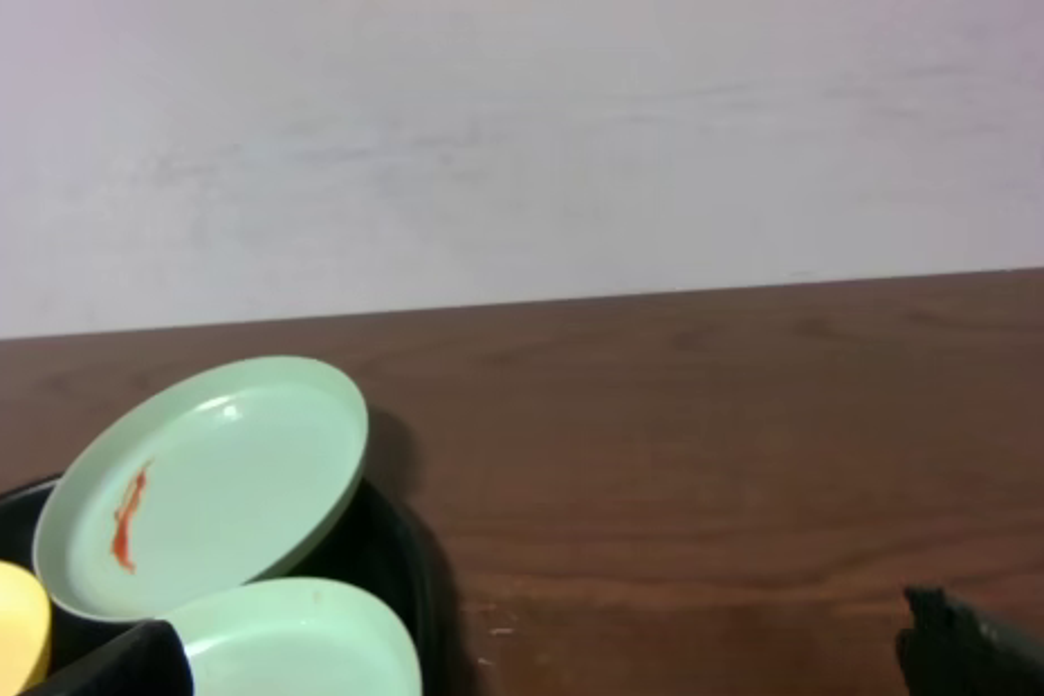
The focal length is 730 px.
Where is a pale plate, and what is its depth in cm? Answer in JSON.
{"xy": [241, 445], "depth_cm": 42.2}
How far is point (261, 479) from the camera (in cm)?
39.9
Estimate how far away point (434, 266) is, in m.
0.62
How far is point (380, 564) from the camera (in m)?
0.34
